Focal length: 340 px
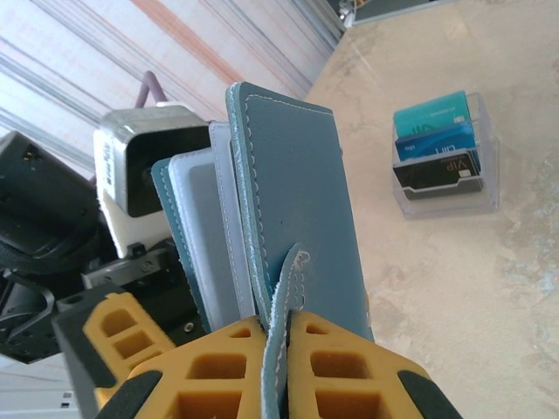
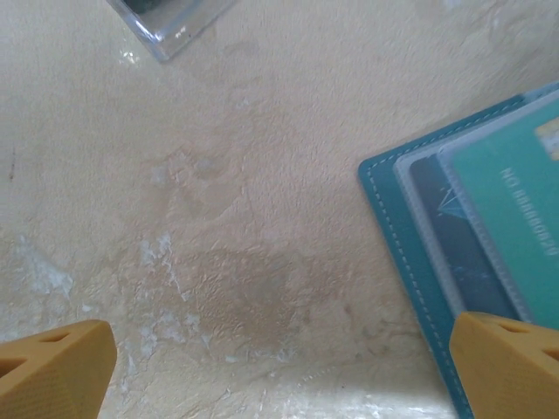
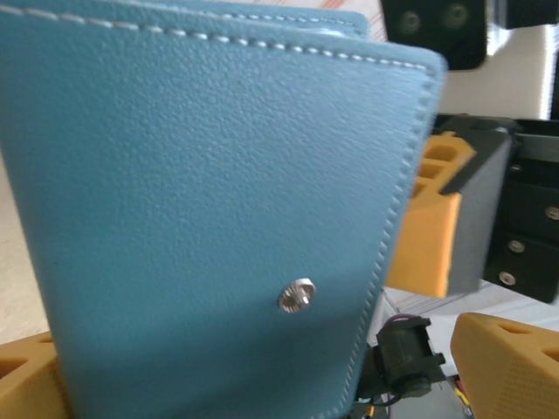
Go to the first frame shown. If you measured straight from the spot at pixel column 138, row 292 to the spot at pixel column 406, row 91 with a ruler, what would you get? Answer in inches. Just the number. 20.6
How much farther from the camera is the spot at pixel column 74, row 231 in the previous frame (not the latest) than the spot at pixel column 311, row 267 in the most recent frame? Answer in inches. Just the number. 2.9
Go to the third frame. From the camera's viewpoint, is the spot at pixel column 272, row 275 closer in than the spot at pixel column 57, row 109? no
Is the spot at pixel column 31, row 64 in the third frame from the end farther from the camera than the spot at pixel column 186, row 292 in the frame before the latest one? yes
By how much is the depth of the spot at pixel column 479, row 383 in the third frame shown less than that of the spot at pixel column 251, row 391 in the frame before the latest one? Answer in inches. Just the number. 1.8
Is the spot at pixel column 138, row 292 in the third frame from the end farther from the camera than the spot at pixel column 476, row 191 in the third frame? yes
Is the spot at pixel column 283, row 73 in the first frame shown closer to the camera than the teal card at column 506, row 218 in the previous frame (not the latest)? no
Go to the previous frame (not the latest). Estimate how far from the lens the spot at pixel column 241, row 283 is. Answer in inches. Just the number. 5.1
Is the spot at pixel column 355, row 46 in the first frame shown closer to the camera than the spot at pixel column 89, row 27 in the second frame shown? no
